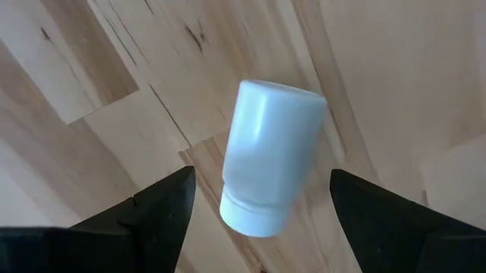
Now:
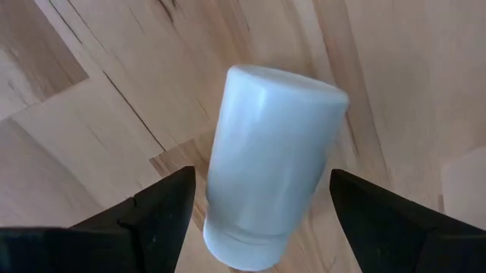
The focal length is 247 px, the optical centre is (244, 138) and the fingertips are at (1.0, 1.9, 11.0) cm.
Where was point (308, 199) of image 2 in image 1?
[302, 179]
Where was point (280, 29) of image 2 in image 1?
[279, 52]
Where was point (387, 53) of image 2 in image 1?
[364, 69]
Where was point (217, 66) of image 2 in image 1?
[232, 80]
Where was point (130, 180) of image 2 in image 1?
[162, 169]
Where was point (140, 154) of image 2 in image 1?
[172, 148]
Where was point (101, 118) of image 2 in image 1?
[145, 120]
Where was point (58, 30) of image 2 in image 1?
[121, 56]
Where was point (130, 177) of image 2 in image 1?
[162, 166]
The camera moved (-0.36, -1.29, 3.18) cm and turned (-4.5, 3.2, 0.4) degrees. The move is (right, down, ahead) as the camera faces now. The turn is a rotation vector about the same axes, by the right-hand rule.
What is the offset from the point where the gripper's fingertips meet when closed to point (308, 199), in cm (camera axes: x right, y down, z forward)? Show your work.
Same point in image 1: (302, 179)
Lens distortion: small
With the camera's turn undone = (302, 179) rotated by (4.5, -3.2, -0.4) degrees = (287, 159)
Disparity in y = 159 − 199 = -40 px
Pixels from centre = 159 − 138 = 21 px
Depth = (focal length × move down − pixels from centre × move ahead) / disparity = (247 × (-1.29) − 21 × 3.18) / (-40) = (-318.63 − 66.78) / (-40) = -385.41 / (-40) = 9.6 cm
Right of the camera = (x − centre x) × depth / focal length = (308 − 244) × 9.6 / 247 = 2.5 cm
Down from the camera = (y − centre y) × depth / focal length = (199 − 138) × 9.6 / 247 = 2.4 cm
From the fingertips = (right, down, depth) − fingertips = (2.5, 2.4, 9.6) − (1.0, 1.9, 11.0) = (1.5, 0.5, -1.4) cm
Is that point where the fingertips would close? yes
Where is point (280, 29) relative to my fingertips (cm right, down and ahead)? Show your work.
Same point in image 1: (279, 52)
Lens distortion: small
With the camera's turn undone = (279, 52) rotated by (4.5, -3.2, -0.4) degrees = (265, 30)
Disparity in x = 265 − 280 = -15 px
Pixels from centre = 265 − 244 = 21 px
Depth = (focal length × move right − pixels from centre × move ahead) / disparity = (247 × (-0.36) − 21 × 3.18) / (-15) = (-88.92 − 66.78) / (-15) = -155.7 / (-15) = 10.4 cm
Right of the camera = (x − centre x) × depth / focal length = (280 − 244) × 10.4 / 247 = 1.5 cm
Down from the camera = (y − centre y) × depth / focal length = (29 − 138) × 10.4 / 247 = -4.6 cm
From the fingertips = (right, down, depth) − fingertips = (1.5, -4.6, 10.4) − (1.0, 1.9, 11.0) = (0.5, -6.5, -0.6) cm
Is that point where the fingertips would close? no
